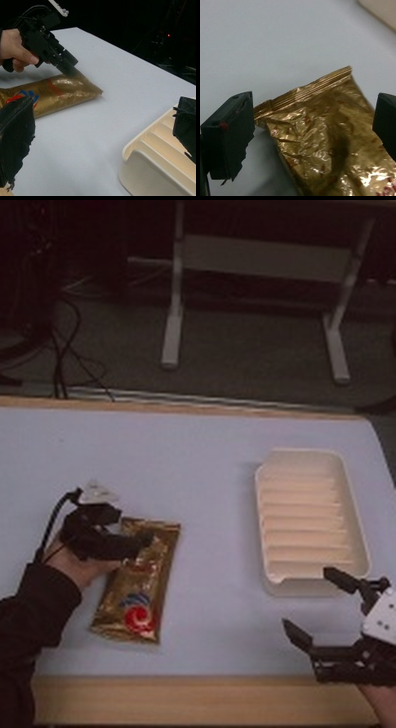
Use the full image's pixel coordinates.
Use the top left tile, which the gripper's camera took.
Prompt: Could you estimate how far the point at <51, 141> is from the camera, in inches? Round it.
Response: 11 inches.

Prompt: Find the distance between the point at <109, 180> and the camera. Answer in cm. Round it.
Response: 24 centimeters.

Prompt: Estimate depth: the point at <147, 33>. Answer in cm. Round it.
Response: 158 centimeters.

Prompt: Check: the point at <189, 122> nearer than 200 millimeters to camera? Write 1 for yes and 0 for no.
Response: 1

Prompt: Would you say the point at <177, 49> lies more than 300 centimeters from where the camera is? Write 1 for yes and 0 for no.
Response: 0

